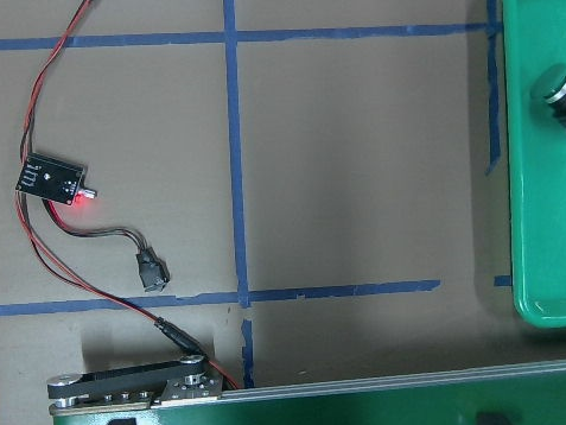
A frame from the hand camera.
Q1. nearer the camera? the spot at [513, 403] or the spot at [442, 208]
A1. The spot at [513, 403]

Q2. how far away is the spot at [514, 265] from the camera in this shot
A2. Roughly 50.7 cm

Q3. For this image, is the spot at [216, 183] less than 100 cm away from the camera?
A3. Yes

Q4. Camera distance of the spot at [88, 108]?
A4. Roughly 49.5 cm

